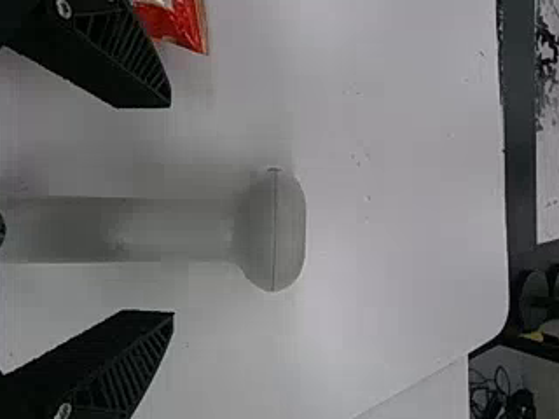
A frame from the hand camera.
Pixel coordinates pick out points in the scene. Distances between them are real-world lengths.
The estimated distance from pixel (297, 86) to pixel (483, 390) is one hundred ninety-six centimetres.
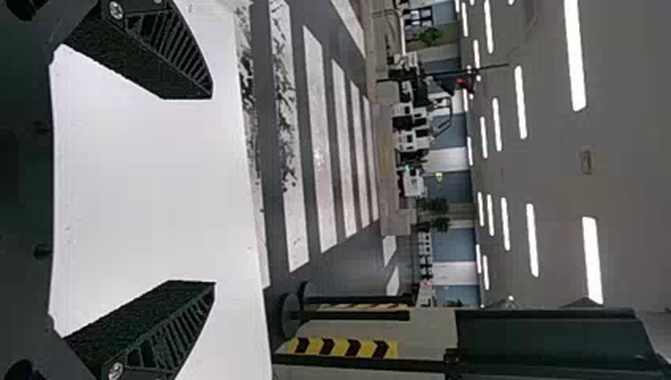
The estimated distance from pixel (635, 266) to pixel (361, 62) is four hundred eighty-one centimetres.
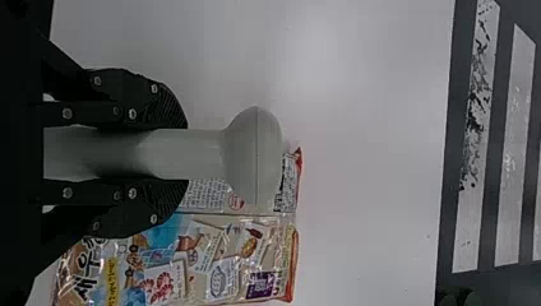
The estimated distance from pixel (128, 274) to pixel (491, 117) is two hundred ninety-three centimetres.
